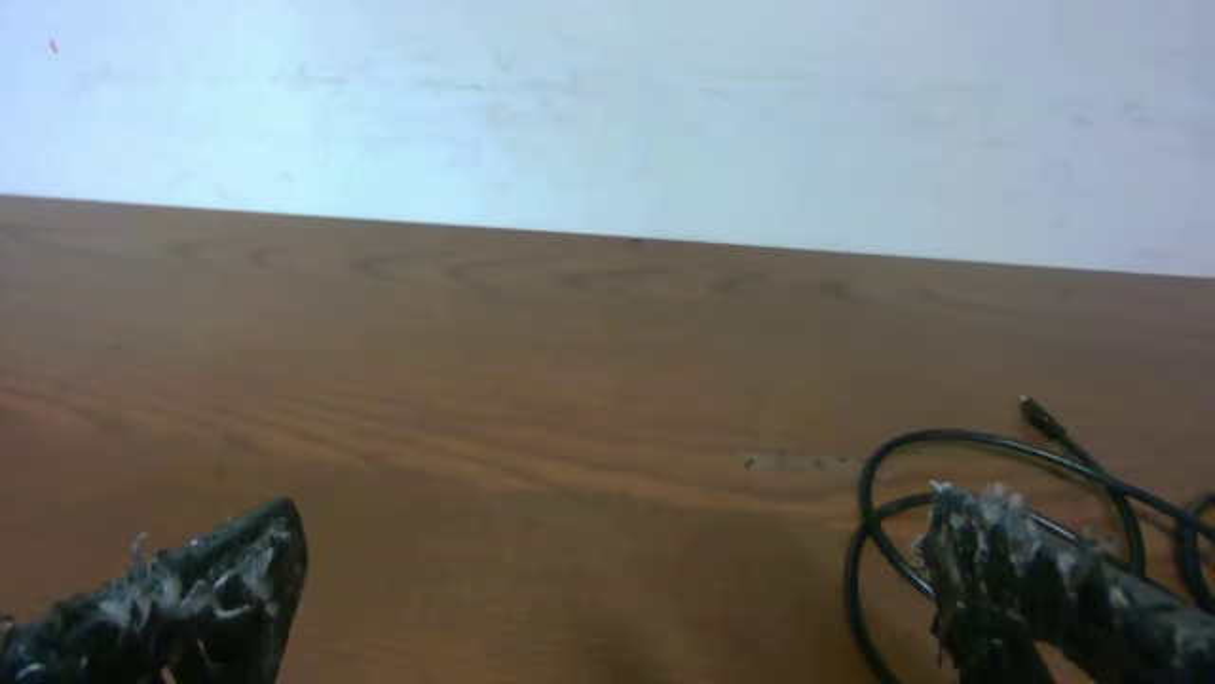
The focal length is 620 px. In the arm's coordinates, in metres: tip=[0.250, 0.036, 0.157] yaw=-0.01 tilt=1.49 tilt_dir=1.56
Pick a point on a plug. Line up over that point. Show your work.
Plug: at (1028, 403)
Going straight down, the gripper lands: below the image
Offset right in the image ≈ 0.260 m
Offset up in the image ≈ 0.247 m
Image right, in the arm's axes = (cos(yaw), sin(yaw)) = (cos(-0.01), sin(-0.01)) = (1.000, -0.010)
Image up, in the arm's axes = (-sin(yaw), cos(yaw)) = (0.010, 1.000)
Move = offset right · image right + offset up · image up = 0.260 · (1.000, -0.010) + 0.247 · (0.010, 1.000) = (0.262, 0.244) m
Target = tip + move = (0.250, 0.036) + (0.262, 0.244) = (0.512, 0.280) m
Distance to move = √(0.262² + 0.244²) = 0.358 m
Lined up before the move (within 0.02 m)? 0.358 ≥ 0.02, so no
